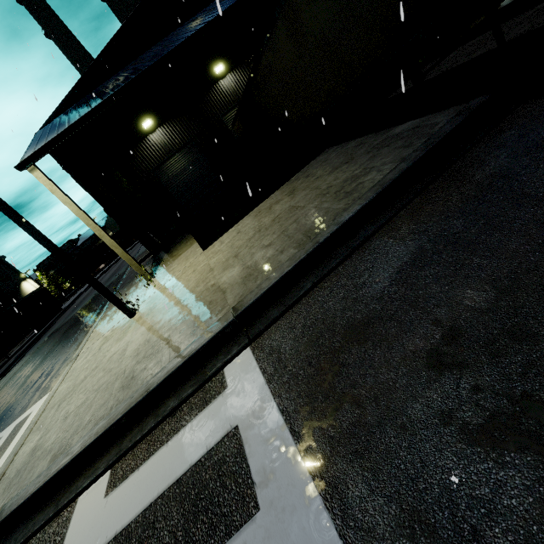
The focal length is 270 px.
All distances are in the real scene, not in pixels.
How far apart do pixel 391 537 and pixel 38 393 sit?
11561mm

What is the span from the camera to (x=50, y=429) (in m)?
5.11

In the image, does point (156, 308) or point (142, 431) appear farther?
point (156, 308)

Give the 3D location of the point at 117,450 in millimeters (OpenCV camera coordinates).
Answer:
(-2048, 2364, 3611)

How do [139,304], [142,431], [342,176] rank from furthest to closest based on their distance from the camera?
[139,304] > [342,176] > [142,431]

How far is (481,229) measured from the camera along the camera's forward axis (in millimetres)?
2770

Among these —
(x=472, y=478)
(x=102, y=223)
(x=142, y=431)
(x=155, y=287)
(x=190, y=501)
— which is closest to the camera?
(x=472, y=478)

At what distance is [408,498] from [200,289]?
5.15m

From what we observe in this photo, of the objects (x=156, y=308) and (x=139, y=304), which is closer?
(x=156, y=308)

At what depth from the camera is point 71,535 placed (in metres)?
3.02

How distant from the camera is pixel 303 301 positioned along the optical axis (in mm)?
3736

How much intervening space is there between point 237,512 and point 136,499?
4.80ft

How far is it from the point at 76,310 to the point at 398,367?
93.5ft

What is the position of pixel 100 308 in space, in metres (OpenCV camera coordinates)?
(-9.73, 2.10, 15.45)

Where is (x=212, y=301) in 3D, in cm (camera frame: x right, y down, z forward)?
(-109, 54, 502)

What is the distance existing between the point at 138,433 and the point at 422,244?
4.32 meters

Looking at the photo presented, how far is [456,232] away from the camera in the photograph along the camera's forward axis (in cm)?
295

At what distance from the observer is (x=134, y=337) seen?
628 centimetres

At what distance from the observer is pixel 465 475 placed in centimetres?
150

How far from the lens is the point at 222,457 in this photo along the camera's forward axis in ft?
8.47

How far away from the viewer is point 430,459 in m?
1.64

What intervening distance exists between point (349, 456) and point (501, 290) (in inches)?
68.6

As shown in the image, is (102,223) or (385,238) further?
(102,223)
